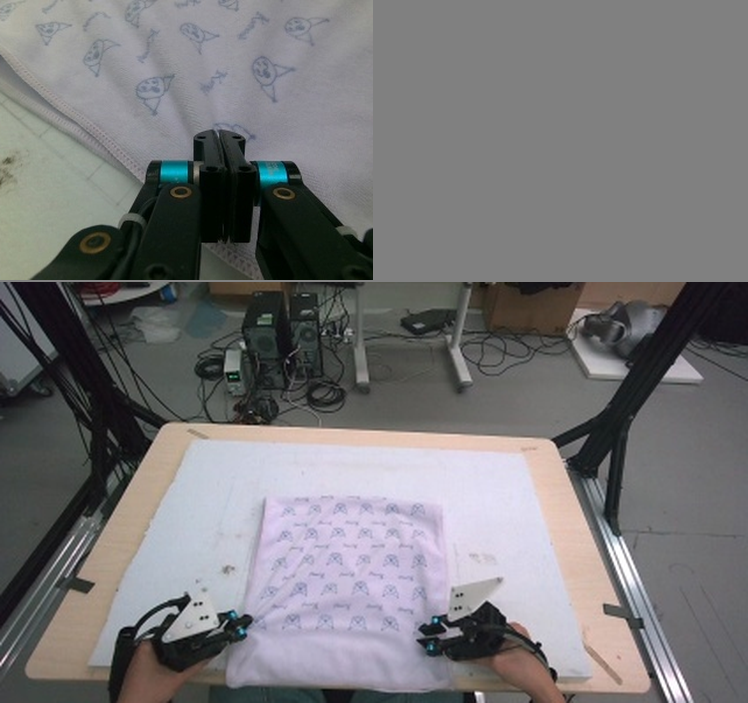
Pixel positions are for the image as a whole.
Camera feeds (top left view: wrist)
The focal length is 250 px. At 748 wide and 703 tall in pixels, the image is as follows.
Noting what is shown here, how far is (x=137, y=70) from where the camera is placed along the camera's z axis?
16.4 cm

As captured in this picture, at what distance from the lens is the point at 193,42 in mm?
169

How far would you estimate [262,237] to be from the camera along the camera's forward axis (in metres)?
0.075

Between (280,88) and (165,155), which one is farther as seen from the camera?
(280,88)

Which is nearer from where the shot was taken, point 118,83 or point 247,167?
point 247,167

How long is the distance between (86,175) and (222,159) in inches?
3.31

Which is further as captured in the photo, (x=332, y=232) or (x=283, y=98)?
(x=283, y=98)

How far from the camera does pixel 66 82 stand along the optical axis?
0.171 metres

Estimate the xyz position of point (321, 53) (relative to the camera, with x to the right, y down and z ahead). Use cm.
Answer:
(8.7, -5.6, 16.1)

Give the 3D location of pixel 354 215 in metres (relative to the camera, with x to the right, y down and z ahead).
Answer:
(0.065, 0.029, 0.095)

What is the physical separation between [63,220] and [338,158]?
136 mm

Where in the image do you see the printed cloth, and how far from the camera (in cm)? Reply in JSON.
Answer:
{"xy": [307, 105], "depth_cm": 14.0}

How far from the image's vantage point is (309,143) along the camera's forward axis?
123mm

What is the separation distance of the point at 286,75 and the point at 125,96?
0.330ft

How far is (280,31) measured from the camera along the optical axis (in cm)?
17.0

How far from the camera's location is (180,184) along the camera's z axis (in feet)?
0.254

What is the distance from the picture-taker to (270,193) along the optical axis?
0.072 metres
